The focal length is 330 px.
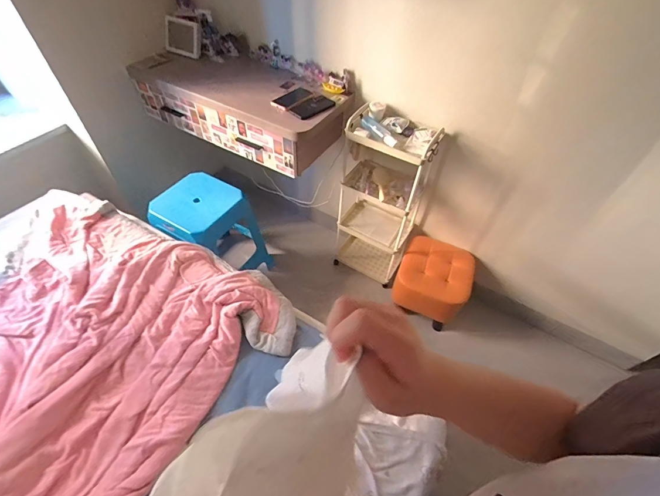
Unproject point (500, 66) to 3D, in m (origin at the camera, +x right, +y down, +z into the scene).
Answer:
(0.517, -0.551, 1.015)

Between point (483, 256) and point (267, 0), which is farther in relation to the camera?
point (483, 256)

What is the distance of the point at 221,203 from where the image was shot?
126.1 centimetres

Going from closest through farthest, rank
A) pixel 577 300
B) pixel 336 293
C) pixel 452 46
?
pixel 452 46 < pixel 577 300 < pixel 336 293

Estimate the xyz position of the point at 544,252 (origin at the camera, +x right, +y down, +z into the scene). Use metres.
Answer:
(0.790, 0.016, 1.232)

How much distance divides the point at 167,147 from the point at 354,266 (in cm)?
98.6

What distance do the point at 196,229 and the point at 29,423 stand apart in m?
0.668

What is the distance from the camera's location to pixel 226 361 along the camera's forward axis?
31.92 inches

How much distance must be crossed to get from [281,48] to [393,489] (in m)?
1.408

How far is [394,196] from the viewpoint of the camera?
4.175 feet

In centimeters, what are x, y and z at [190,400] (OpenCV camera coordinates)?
(-31.7, 34.5, 75.8)

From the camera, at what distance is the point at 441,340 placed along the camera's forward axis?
149.3 cm

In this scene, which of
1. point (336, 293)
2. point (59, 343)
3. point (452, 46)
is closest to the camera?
point (59, 343)

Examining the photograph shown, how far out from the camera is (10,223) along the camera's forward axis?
102.2 cm

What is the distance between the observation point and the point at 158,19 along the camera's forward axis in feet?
4.375

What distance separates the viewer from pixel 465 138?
3.970 feet

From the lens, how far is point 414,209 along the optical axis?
1.408 m

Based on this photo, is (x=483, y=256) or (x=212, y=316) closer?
(x=212, y=316)

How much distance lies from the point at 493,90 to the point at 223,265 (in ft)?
3.321

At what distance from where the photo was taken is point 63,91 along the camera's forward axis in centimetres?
114.1

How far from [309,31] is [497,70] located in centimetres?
63.7

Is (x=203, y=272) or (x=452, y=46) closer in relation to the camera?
(x=203, y=272)

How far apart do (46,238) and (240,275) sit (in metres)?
0.599
